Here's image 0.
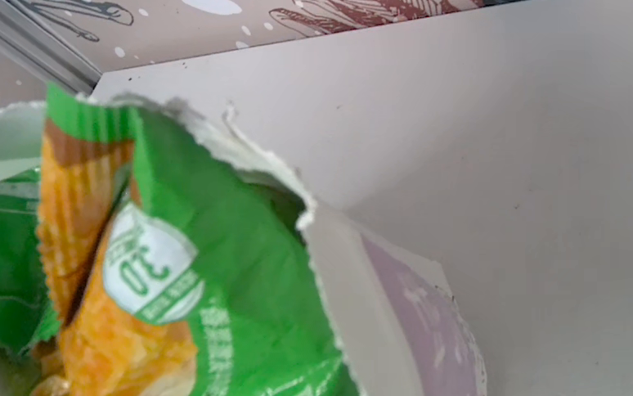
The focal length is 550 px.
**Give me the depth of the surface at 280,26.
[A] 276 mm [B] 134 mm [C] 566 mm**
C

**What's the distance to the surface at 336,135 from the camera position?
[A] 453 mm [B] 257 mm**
A

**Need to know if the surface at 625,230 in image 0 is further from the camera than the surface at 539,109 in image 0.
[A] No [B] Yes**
A

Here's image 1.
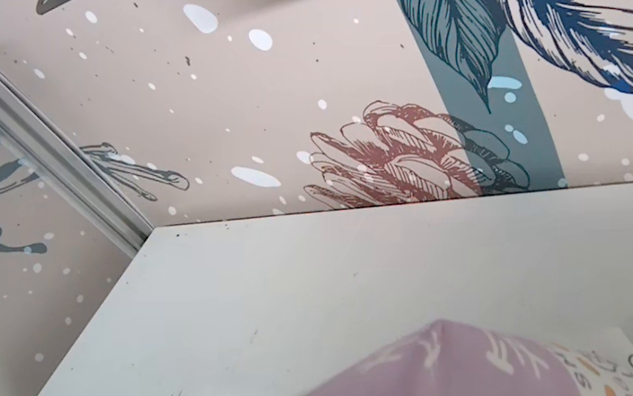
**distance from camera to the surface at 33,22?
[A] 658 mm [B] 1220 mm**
A

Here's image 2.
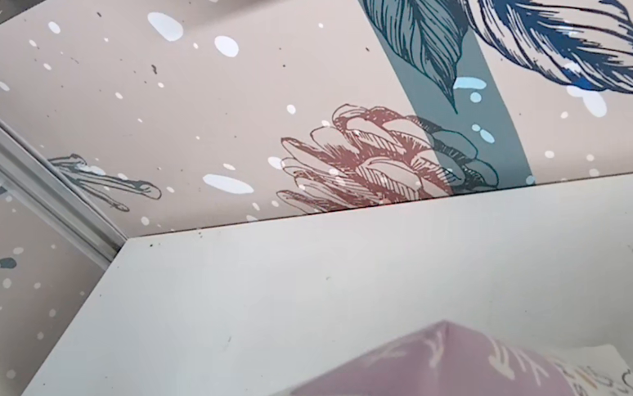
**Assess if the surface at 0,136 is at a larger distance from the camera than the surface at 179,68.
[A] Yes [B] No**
A

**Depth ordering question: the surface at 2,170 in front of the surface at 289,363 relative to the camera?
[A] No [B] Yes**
A

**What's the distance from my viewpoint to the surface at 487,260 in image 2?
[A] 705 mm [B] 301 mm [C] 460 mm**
C

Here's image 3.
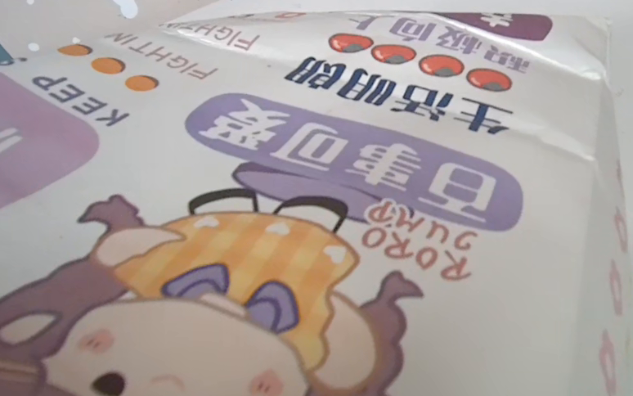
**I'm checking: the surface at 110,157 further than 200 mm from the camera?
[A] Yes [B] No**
B

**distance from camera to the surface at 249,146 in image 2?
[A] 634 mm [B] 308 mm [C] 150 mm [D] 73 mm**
A

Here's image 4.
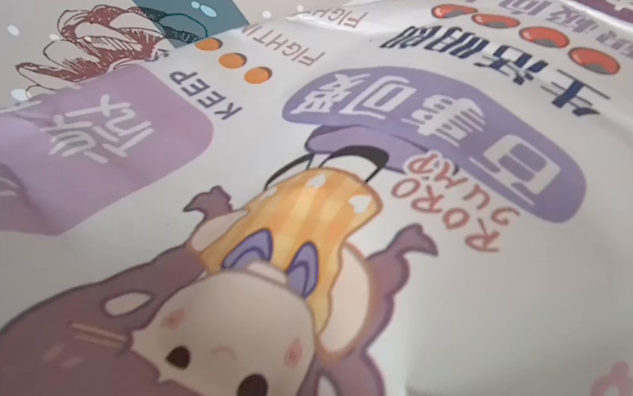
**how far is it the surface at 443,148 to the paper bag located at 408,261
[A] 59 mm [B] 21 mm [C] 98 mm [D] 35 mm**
D

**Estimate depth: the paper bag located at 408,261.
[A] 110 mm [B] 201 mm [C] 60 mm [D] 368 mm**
A

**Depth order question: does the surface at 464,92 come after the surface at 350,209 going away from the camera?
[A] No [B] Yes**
B

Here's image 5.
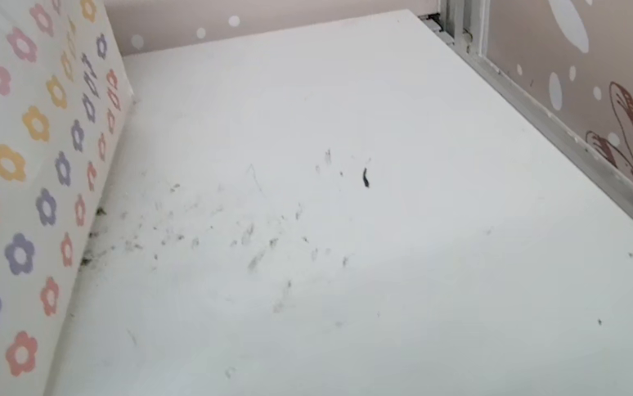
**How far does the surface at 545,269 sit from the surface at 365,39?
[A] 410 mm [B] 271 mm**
B

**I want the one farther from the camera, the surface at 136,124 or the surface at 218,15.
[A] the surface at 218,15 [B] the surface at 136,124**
A

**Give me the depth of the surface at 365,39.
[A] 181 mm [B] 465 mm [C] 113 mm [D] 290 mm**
B

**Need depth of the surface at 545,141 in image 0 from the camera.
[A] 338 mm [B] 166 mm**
A

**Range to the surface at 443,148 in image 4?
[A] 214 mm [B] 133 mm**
B

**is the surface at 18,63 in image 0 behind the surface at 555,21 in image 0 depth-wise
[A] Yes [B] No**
A

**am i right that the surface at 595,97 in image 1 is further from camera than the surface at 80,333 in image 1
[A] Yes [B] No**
B

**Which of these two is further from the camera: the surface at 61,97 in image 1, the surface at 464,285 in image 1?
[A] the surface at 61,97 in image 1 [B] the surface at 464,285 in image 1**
A

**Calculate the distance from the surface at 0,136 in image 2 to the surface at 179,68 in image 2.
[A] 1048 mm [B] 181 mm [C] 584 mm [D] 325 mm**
D

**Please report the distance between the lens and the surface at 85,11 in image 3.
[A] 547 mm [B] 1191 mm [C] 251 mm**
A

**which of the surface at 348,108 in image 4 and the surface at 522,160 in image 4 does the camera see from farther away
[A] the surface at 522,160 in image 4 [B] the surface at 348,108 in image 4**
B

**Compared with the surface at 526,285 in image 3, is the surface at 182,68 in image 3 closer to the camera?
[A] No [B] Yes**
A

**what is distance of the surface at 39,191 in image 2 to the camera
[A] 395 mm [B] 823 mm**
B

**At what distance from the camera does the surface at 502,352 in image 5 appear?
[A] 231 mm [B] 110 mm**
A

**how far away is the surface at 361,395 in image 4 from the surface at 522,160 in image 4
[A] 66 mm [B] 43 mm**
A

